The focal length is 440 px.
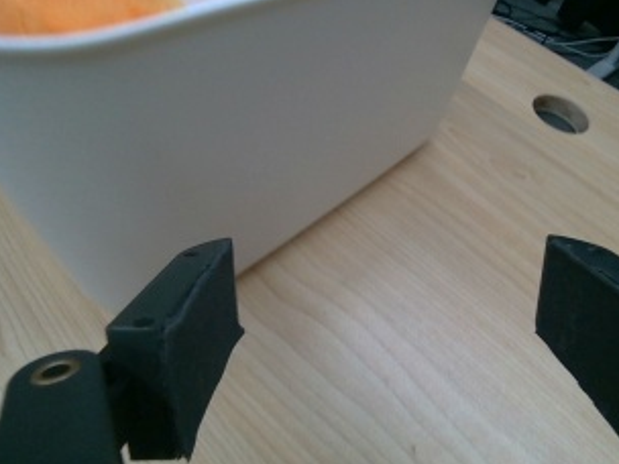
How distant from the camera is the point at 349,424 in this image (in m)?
0.197

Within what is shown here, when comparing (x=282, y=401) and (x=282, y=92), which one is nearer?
(x=282, y=92)

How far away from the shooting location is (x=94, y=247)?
0.151m

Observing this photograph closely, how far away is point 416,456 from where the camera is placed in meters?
0.191

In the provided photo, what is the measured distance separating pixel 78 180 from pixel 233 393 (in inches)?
4.71

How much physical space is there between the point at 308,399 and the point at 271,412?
17 millimetres

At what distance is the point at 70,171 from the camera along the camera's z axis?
0.120 meters

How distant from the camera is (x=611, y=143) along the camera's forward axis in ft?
1.089

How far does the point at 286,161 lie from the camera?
7.07 inches

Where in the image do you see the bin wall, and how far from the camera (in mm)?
[182, 119], 124 mm

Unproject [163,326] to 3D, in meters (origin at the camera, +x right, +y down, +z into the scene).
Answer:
(-0.021, 0.014, 0.067)

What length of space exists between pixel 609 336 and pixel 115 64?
0.362 feet

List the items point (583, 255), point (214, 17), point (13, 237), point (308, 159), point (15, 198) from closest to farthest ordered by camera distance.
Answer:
point (583, 255) < point (214, 17) < point (15, 198) < point (308, 159) < point (13, 237)

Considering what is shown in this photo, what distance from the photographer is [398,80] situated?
7.87 inches

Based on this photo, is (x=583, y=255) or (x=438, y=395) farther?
(x=438, y=395)

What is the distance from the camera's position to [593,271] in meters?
0.075

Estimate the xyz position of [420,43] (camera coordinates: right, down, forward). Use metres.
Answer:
(0.049, -0.083, 0.190)

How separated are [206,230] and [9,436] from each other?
0.123m
